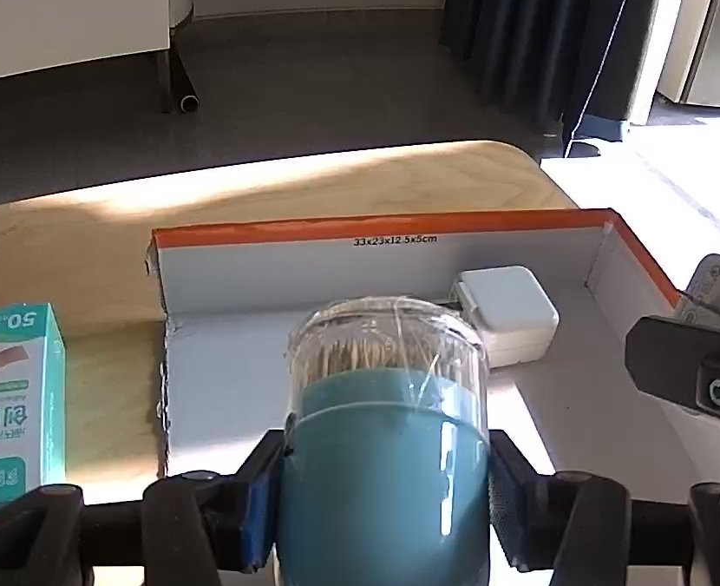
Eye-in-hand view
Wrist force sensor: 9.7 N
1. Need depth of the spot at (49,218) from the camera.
30.8 centimeters
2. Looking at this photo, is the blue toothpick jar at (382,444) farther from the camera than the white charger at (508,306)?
No
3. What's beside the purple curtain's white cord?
The curtain is dark blue, not purple.
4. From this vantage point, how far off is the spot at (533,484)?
10.4 centimeters
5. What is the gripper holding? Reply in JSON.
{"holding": "blue toothpick jar with a clear lid"}
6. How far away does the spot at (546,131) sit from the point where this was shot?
115.8 centimeters
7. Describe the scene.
A gripper holds a blue container of toothpicks with a clear top above a shallow open box on a wooden table. A white charger sits in the box, and a green and white carton is to the left. Sunlight falls across the table and floor, with a dark curtain in the background.
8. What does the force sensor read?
The wrist force sensor reads 9.7 N.
